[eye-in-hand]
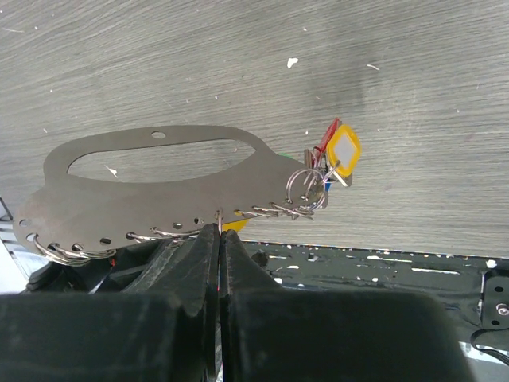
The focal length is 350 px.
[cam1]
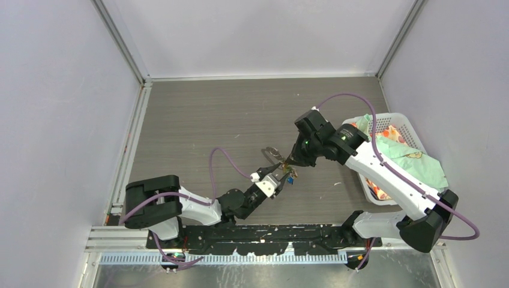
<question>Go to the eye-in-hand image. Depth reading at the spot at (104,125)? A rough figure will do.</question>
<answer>~0.41 metres</answer>
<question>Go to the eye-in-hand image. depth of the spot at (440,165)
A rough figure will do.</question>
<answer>~0.29 metres</answer>
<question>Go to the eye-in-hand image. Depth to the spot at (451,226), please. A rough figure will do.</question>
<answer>~0.31 metres</answer>
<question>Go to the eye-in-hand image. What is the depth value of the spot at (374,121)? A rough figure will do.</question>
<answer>~0.29 metres</answer>
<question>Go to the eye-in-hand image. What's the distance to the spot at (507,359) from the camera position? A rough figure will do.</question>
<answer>~0.33 metres</answer>
